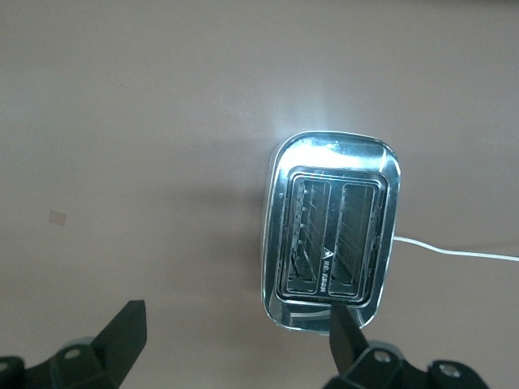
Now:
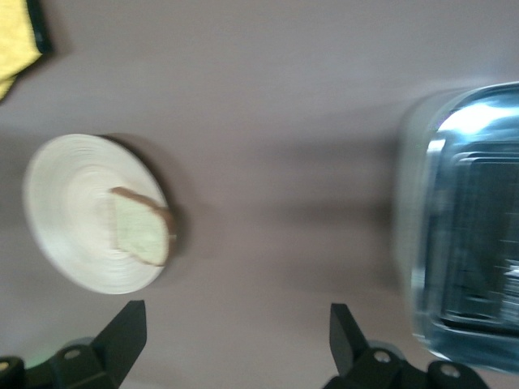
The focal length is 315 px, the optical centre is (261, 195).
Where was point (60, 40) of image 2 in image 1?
out of view
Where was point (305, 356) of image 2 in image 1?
[181, 360]
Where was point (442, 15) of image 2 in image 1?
[297, 83]
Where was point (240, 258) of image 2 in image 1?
[125, 265]
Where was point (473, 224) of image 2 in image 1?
[301, 223]
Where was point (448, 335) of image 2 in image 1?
[284, 307]
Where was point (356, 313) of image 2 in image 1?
[228, 314]
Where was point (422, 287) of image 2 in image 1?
[268, 270]
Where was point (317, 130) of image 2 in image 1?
[204, 153]
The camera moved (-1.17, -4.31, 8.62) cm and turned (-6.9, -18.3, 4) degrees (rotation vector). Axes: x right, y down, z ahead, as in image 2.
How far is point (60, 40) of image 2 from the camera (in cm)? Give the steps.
Match in image 1: out of view, so can't triangulate
Depth ≈ 52.9 cm
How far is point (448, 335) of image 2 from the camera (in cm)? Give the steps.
Match in image 1: (284, 307)
Lens distortion: small
Corrected for the turn = (284, 307) rotated by (6.9, 18.3, -4) degrees = (396, 267)
Disparity in y = 267 - 335 = -68 px
Pixels from centre = 267 - 195 = 72 px
Depth = (focal length * move down - pixels from centre * move ahead) / disparity = (315 * (-4.31) - 72 * 8.62) / (-68) = (-1357.65 - 620.64) / (-68) = -1978.29 / (-68) = 29.1 cm
